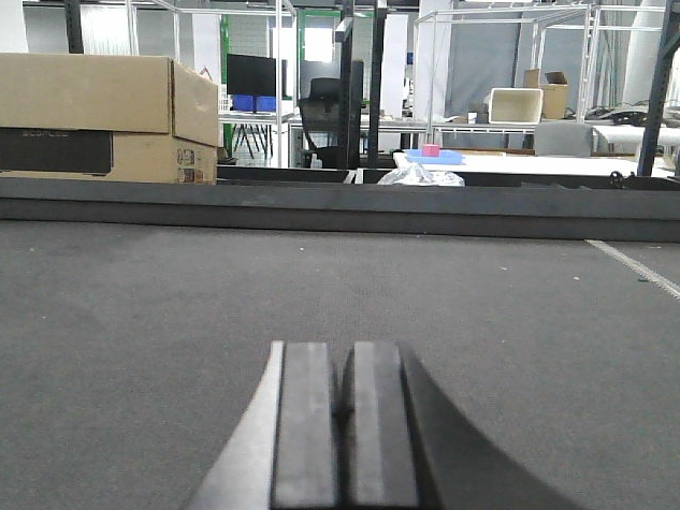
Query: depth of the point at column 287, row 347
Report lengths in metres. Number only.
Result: 0.109
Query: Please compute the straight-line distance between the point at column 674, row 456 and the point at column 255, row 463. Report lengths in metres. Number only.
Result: 0.390
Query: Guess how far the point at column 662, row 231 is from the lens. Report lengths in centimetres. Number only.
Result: 90.3
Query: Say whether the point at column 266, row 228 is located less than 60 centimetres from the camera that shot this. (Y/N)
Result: N
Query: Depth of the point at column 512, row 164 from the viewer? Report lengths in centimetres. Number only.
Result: 205.0
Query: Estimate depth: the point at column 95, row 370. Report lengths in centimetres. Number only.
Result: 46.5
